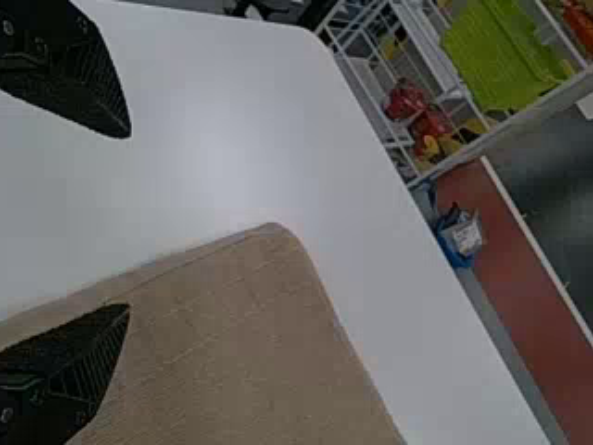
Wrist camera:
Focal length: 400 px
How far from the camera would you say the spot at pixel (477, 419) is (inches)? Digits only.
16.3
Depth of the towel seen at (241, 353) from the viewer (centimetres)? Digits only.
29.8
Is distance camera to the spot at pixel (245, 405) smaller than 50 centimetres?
Yes.
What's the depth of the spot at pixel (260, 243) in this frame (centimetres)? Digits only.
34.7
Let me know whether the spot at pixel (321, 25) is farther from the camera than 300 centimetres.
No.
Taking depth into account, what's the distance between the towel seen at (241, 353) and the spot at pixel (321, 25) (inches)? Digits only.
60.6
